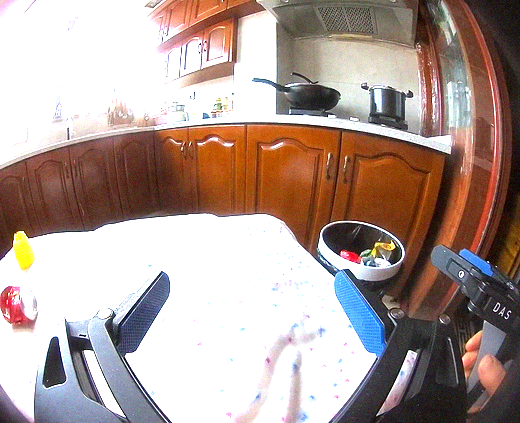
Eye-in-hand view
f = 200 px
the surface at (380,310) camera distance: 67 mm
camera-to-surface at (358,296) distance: 81 mm
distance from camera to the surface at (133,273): 303 mm
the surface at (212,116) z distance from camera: 1419 mm
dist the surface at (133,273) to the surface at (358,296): 349 mm
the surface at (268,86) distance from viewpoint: 1059 mm
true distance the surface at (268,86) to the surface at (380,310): 1292 mm
